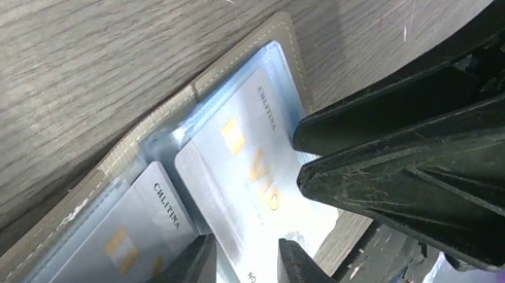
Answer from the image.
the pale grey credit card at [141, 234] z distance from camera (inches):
5.1
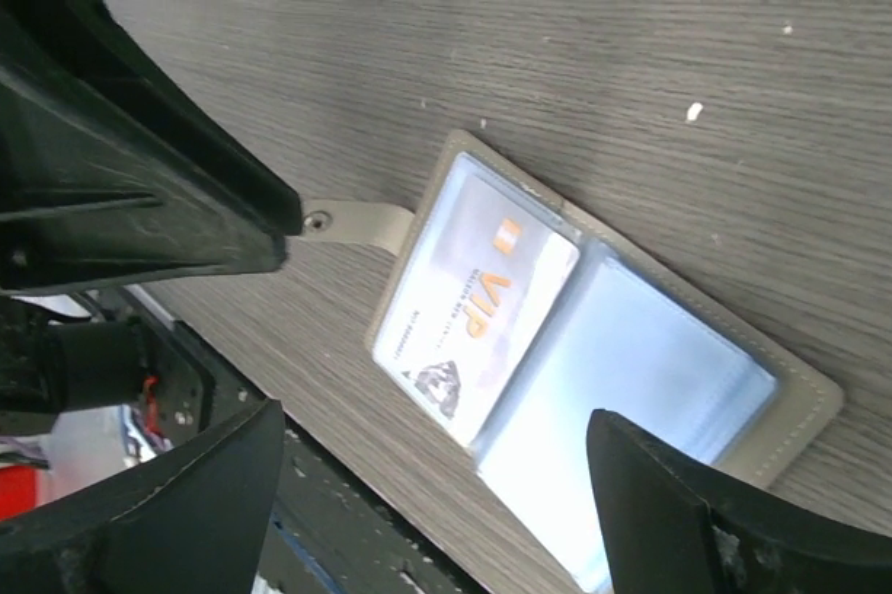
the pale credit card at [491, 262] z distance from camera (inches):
8.8
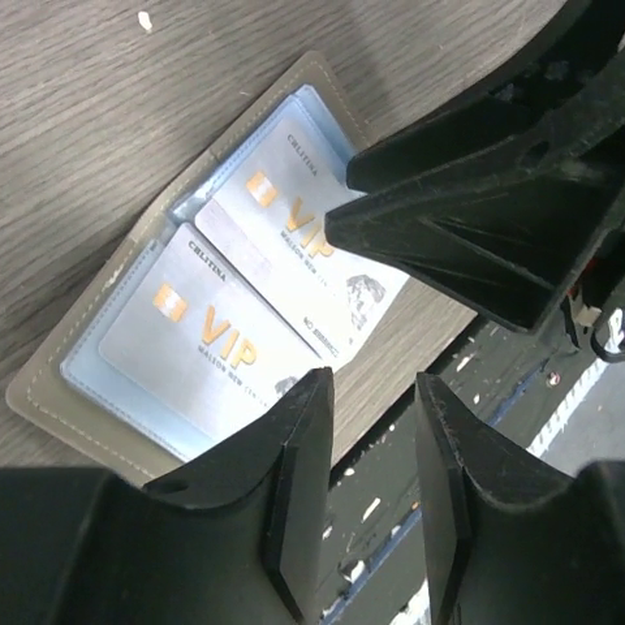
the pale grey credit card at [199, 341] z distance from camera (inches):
7.6
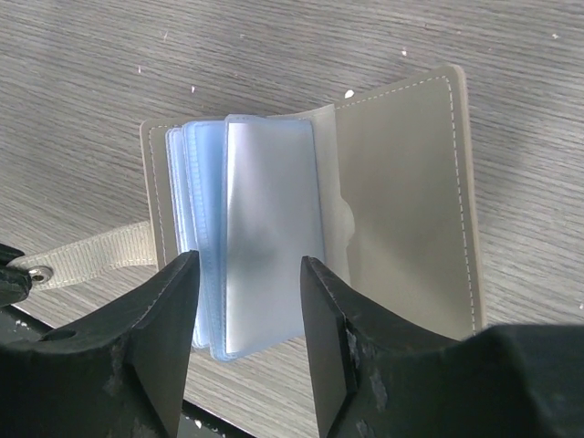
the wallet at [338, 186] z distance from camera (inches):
6.9
